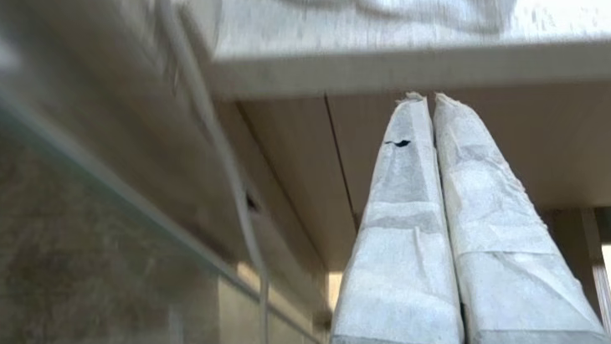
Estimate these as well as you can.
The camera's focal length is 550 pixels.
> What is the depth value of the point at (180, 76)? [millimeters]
approximately 293 mm
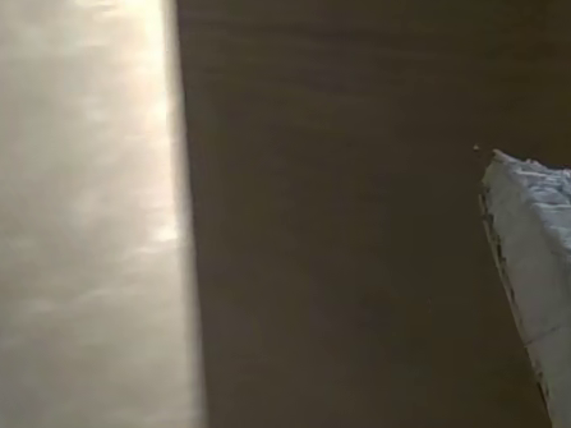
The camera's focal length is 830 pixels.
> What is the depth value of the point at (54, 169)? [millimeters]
approximately 572 mm
